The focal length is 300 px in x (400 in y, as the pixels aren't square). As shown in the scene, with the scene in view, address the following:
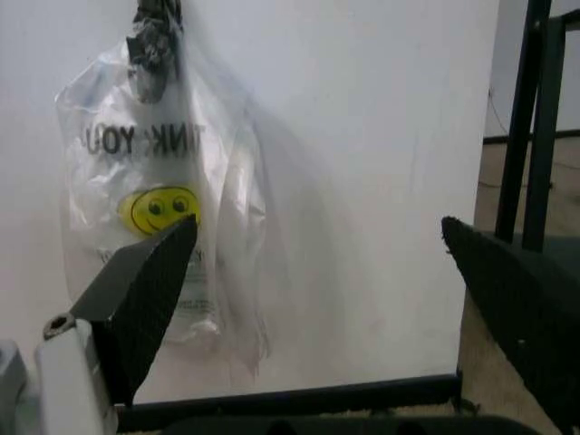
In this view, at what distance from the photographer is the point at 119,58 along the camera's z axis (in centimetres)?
42.5

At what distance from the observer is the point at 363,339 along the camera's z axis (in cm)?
58.1

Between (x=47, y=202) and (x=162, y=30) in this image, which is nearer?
(x=162, y=30)

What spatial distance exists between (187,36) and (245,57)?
0.09 m

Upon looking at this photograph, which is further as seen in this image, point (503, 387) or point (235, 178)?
point (503, 387)

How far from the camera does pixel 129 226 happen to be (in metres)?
0.45

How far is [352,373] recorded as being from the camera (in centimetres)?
60.0

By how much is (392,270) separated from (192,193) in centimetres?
37.0

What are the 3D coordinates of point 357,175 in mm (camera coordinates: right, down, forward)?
(120, -56, 503)

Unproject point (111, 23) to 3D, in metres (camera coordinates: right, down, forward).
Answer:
(-0.263, -0.219, 0.435)

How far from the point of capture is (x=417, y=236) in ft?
1.76

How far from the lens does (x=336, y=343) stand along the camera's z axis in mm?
581

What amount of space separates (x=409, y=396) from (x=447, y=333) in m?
0.13

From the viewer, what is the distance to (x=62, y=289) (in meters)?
0.53

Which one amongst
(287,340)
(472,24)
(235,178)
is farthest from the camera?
(287,340)

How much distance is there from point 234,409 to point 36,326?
1.291 ft

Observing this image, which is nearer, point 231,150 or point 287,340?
point 231,150

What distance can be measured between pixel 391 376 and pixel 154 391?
487 mm

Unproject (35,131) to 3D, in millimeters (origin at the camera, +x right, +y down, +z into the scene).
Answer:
(-404, -105, 468)

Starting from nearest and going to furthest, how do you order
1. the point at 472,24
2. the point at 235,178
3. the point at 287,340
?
1. the point at 235,178
2. the point at 472,24
3. the point at 287,340

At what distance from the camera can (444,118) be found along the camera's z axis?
1.598ft

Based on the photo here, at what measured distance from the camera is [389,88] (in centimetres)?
47.2

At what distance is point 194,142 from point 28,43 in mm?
290
